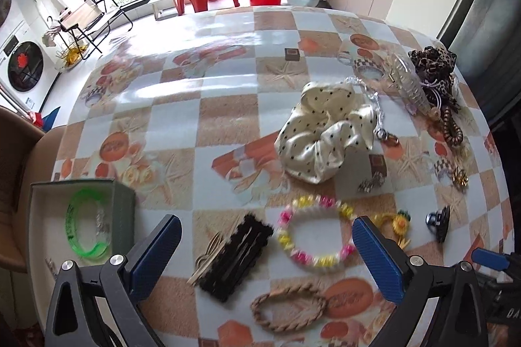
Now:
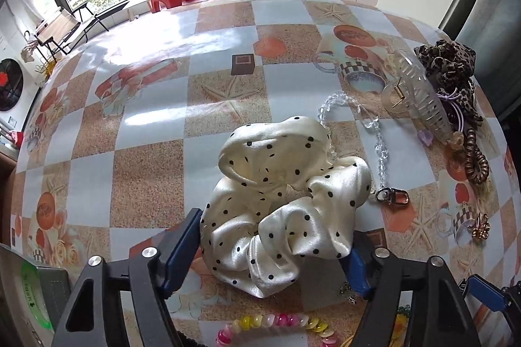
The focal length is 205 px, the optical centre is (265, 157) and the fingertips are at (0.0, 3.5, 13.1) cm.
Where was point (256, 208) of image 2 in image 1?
[313, 128]
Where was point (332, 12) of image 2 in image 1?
[349, 24]
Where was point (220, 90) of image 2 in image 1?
[278, 68]
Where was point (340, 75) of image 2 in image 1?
[353, 67]
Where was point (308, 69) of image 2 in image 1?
[333, 61]
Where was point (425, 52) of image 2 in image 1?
[415, 54]
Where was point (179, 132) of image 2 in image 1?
[254, 89]
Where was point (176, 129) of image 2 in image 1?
[252, 87]
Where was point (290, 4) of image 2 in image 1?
[320, 16]
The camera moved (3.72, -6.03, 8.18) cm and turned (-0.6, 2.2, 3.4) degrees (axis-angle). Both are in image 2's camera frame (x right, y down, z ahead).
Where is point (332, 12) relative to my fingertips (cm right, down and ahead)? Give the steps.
Match in image 1: (349, 24)
Lens distortion: too large to triangulate
Depth by eye ≈ 20.0 cm
Right of the camera ≈ 8.3 cm
Down from the camera ≈ -18.3 cm
Offset = (right, down, depth) - fingertips = (8.3, -18.3, 20.0) - (0.0, 3.5, 13.1) = (8.3, -21.8, 6.9) cm
Between the fingers? no
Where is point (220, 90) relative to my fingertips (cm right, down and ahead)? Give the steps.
Match in image 1: (278, 68)
Lens distortion: too large to triangulate
Depth by eye ≈ 15.6 cm
Right of the camera ≈ -3.7 cm
Down from the camera ≈ -5.4 cm
Offset = (right, down, depth) - fingertips = (-3.7, -5.4, 15.6) - (0.0, 3.5, 13.1) = (-3.7, -8.9, 2.5) cm
Between the fingers? no
